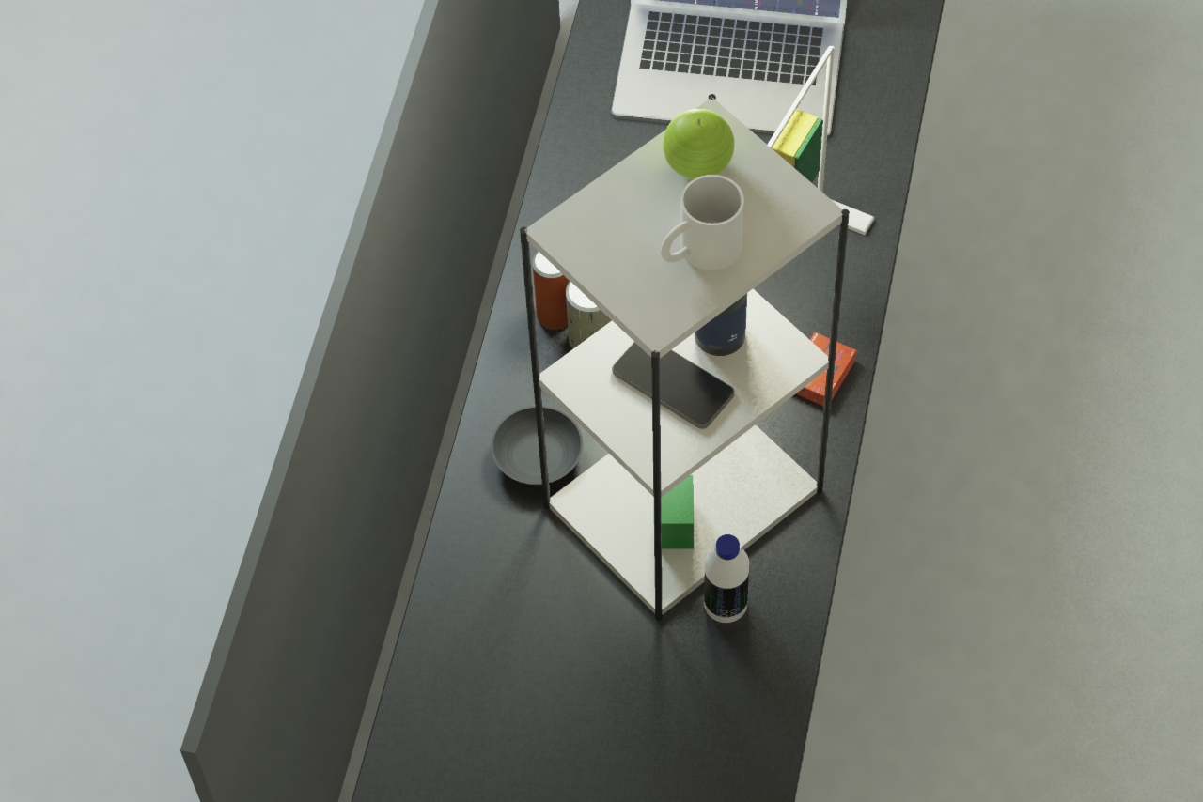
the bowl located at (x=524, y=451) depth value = 3.5 m
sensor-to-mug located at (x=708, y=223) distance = 2.8 m
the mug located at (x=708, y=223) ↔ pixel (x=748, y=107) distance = 1.0 m
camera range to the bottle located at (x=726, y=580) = 3.2 m
